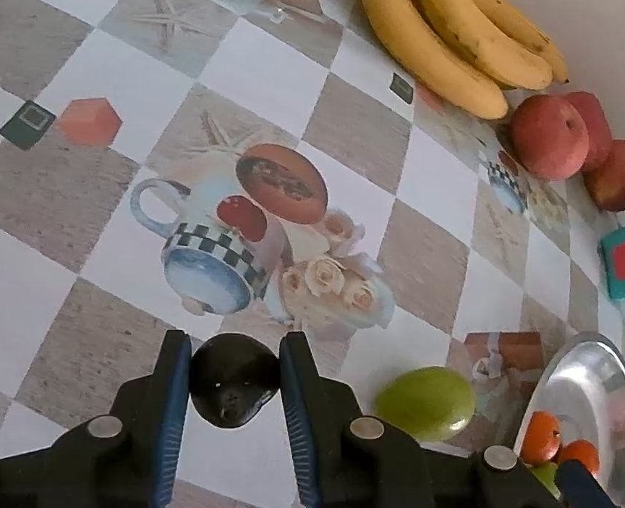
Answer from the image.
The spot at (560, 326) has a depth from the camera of 316 millimetres.
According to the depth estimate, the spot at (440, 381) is 206 millimetres from the camera.
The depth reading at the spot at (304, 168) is 235 millimetres.
